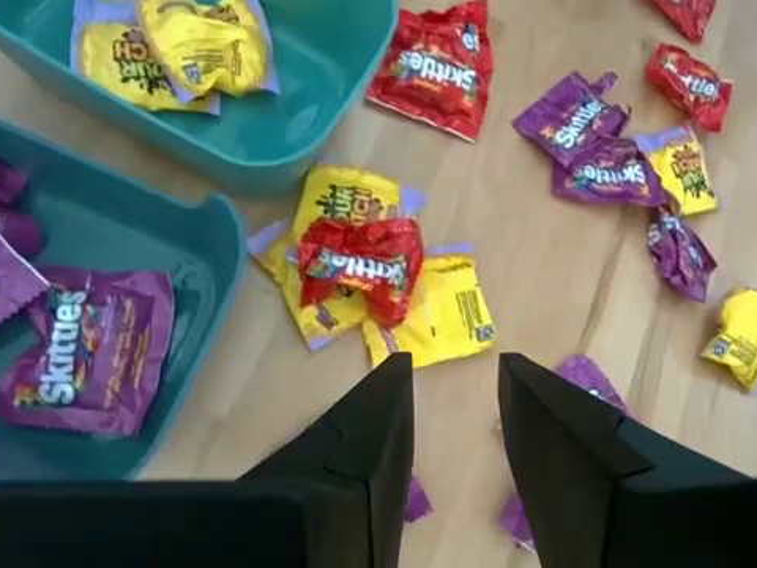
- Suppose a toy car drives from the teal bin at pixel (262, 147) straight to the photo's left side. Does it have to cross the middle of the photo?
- no
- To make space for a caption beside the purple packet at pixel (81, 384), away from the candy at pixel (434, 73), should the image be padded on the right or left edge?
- left
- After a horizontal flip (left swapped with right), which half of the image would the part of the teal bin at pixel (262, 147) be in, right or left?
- right
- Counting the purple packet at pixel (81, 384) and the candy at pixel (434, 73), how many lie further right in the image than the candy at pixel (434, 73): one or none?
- none
